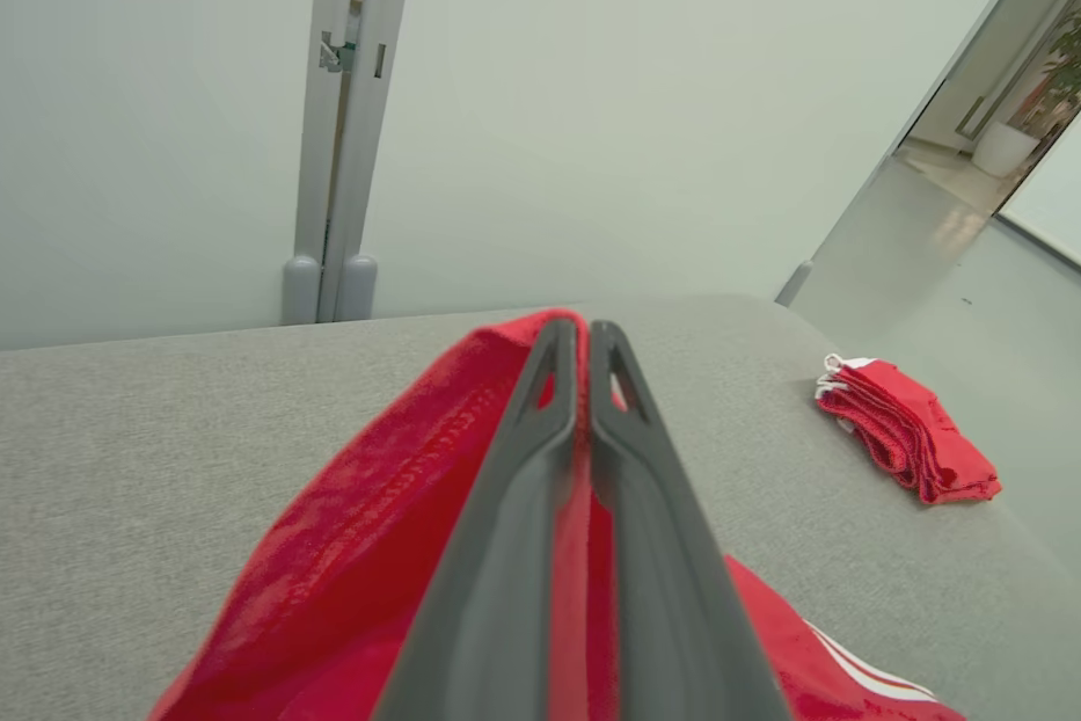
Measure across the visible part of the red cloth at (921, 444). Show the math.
True size ≈ 18.0 cm
Edge pixels: (837, 359), (974, 498)
Size in the image = √((974 − 837)² + (498 − 359)²) = 195 px
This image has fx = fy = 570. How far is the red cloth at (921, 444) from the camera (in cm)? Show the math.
Depth = focal length × true size / size in the image = 570 × 18.0 / 195 = 52.6 cm
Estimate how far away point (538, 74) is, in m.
0.668
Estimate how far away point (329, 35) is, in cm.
53.8
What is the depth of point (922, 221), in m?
3.000
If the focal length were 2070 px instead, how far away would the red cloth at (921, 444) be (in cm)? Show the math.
Depth = focal length × true size / size in the image = 2070 × 18.0 / 195 = 191.1 cm
